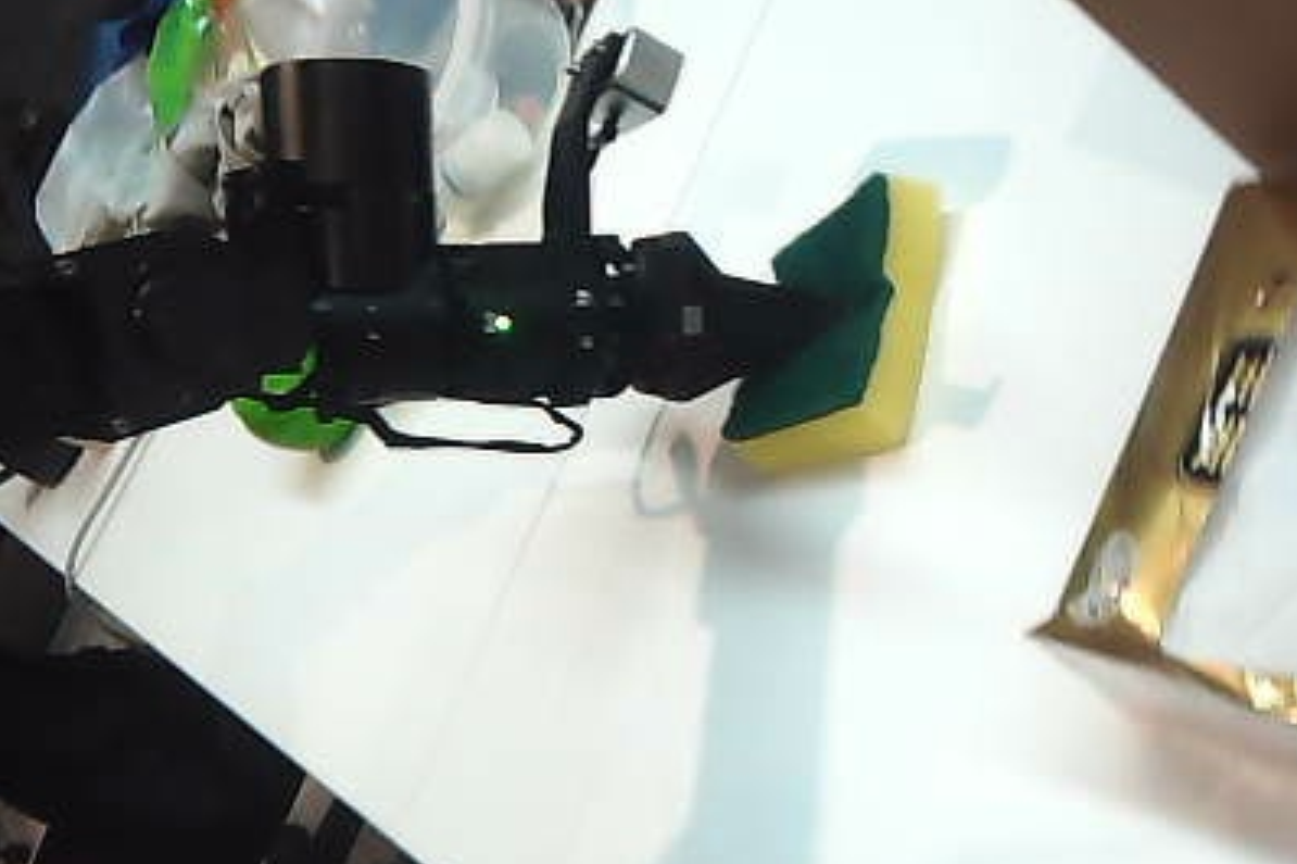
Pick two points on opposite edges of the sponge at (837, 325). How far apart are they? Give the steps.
True span ≈ 10.7 cm
Opposite edges: (810, 463), (866, 182)
Span in the image = sqrt((866 - 810)^2 + (463 - 182)^2) = 287 px
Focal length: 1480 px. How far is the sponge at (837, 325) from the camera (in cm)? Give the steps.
Distance = focal length * true span / span in the image = 1480 * 10.7 / 287 = 55.2 cm
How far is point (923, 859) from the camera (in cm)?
46.0
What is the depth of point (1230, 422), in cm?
35.4
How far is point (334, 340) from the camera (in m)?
0.510
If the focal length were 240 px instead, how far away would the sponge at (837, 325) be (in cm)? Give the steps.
Distance = focal length * true span / span in the image = 240 * 10.7 / 287 = 8.9 cm
